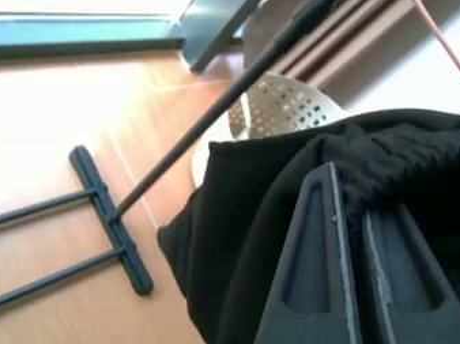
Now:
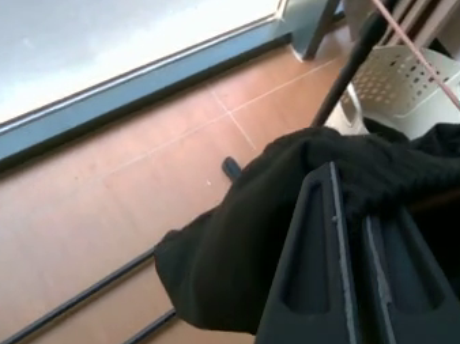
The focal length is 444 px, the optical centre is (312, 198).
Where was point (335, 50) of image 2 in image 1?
[225, 72]
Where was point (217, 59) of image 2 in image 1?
[94, 36]
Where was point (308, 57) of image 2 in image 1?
[196, 70]
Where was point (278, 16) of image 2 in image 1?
[173, 19]
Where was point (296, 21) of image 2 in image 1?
[192, 28]
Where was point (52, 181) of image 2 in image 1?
out of view
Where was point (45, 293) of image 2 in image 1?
out of view
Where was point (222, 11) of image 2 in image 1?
out of view
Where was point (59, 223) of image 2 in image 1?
out of view
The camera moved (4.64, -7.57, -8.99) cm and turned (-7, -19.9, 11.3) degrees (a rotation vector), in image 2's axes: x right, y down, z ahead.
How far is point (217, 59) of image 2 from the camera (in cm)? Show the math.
In image 1: (94, 36)
Lens distortion: small
With the camera's turn undone = (94, 36) rotated by (7, 19.9, -11.3) degrees = (227, 23)
Shift in y = 23 - 59 = -36 px
Pixels from centre = 23 - 198 = -175 px
Depth = (focal length × move down - pixels from centre × move ahead) / shift = (444 × (-7.57) - (-175) × (-8.99)) / (-36) = (-3361.08 - 1573.25) / (-36) = -4934.33 / (-36) = 137.1 cm
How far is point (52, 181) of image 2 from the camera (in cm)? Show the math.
In image 1: out of view, so can't triangulate
Depth ≈ 117.0 cm
